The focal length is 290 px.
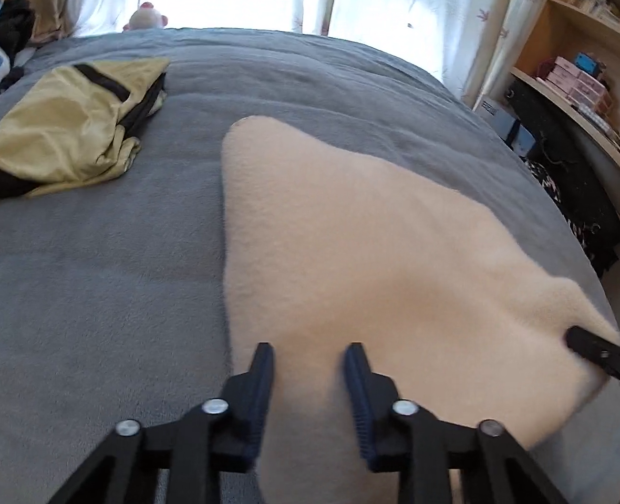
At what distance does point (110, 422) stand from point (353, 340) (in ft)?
0.505

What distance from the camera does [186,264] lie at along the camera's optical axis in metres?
0.214

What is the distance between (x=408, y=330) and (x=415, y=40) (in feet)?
4.366

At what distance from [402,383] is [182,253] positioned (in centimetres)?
18.5

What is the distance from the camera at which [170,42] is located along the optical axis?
59.0 centimetres

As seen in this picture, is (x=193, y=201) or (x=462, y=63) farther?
(x=462, y=63)

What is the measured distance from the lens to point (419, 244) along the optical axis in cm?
18.8

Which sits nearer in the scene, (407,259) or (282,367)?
(282,367)

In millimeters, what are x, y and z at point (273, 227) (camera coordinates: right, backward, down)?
(-21, -170, -14)

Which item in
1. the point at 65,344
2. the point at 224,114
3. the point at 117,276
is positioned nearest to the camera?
the point at 65,344

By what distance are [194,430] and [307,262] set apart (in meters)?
0.103

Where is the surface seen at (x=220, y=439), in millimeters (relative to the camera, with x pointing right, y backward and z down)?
(-24, -64, 49)

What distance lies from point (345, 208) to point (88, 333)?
19.7 centimetres

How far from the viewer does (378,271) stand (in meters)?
0.157

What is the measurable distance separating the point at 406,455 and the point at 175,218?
0.805 feet

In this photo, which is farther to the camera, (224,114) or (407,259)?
(224,114)

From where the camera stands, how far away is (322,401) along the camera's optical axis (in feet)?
0.349

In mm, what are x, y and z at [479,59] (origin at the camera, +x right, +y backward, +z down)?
(721, -901, -843)

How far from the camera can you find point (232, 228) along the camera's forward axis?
18.2 centimetres

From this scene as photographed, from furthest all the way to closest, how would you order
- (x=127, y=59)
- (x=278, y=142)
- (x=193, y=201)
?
(x=127, y=59)
(x=193, y=201)
(x=278, y=142)

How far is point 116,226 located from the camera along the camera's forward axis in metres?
0.219

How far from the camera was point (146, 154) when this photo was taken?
0.939ft

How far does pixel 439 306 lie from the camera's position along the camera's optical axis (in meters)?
0.156
